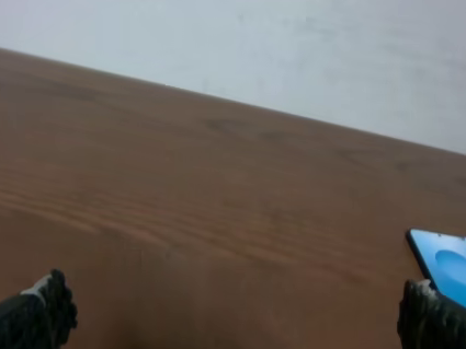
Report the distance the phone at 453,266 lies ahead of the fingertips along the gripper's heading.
about 20.9 centimeters
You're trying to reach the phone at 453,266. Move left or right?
right
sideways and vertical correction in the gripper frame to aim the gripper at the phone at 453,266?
21.5 centimeters right and 16.3 centimeters down
